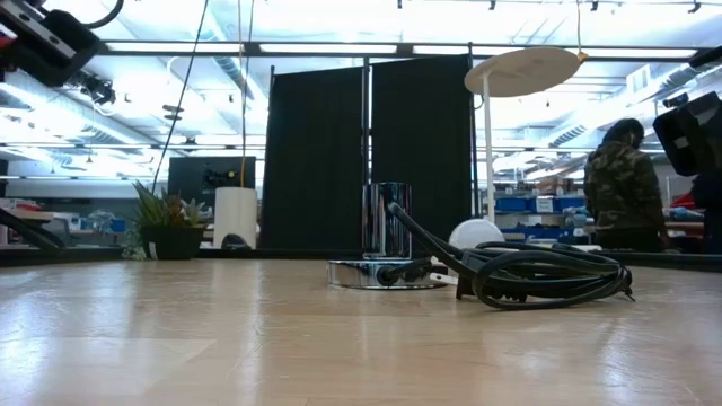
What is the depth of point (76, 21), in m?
0.305
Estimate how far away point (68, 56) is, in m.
0.298
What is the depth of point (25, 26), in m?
0.279
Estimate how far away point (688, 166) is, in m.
0.333
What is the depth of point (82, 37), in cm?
31.4
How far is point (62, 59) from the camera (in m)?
0.298
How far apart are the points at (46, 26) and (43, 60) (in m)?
0.033
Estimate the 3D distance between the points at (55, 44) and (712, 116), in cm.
50.2
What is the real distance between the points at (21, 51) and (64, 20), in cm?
5.4
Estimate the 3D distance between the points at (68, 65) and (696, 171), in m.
0.532
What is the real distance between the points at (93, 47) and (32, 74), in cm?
5.1
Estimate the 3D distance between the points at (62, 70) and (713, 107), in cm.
51.1
